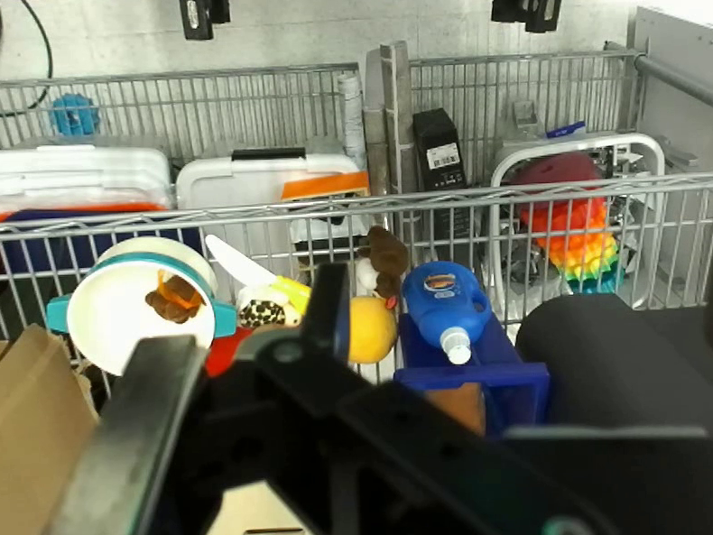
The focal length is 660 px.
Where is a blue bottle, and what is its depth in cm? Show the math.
Position in the image: (448, 305)
Opposite edges: (417, 328), (483, 293)
Span in the image = sqrt((483 - 417)^2 + (328 - 293)^2) = 75 px
Physical span: about 7.1 cm
Distance = focal length * physical span / span in the image = 660 * 7.1 / 75 = 62.5 cm
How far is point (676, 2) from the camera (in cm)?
120.1
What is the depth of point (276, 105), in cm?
122.3
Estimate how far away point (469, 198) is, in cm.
65.0
